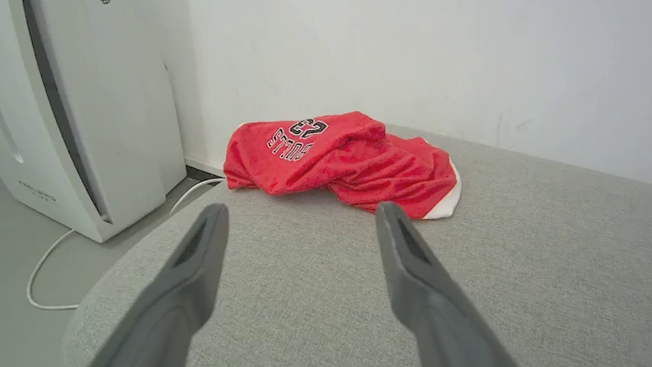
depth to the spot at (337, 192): 38 cm
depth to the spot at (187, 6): 90 cm
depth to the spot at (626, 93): 57 cm
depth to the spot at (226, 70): 93 cm
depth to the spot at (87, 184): 84 cm
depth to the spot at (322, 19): 75 cm
